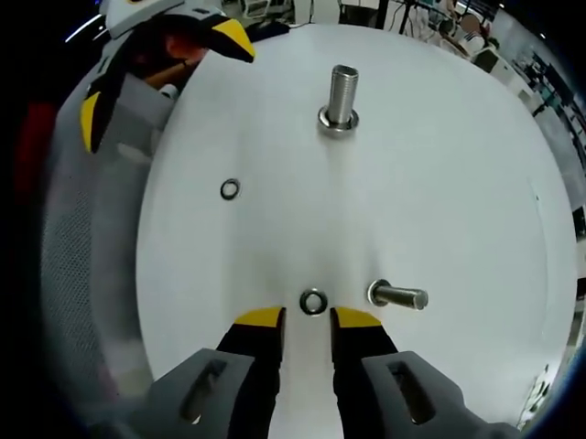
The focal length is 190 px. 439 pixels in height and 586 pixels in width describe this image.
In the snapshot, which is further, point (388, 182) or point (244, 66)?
point (244, 66)

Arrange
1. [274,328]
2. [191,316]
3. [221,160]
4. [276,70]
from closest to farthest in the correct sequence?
[274,328]
[191,316]
[221,160]
[276,70]

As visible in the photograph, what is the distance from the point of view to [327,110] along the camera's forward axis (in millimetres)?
151

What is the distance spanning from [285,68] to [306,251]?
0.791 feet

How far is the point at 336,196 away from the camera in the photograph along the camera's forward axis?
14.7cm

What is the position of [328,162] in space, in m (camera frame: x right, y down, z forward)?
(0.024, -0.051, 0.155)

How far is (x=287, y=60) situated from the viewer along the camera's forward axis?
207 millimetres

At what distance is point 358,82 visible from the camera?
186mm

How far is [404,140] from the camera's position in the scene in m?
0.16

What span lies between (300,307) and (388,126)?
0.18 m

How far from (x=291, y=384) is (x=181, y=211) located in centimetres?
17.1

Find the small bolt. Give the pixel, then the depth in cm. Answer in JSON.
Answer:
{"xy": [398, 295], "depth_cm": 8.6}

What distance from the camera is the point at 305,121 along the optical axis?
16.9cm

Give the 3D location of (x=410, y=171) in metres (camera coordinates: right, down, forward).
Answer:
(0.100, -0.047, 0.150)

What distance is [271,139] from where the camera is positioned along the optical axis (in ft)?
0.54

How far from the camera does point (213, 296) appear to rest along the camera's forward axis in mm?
131

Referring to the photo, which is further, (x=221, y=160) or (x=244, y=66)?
(x=244, y=66)

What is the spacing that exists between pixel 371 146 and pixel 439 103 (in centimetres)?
16.1
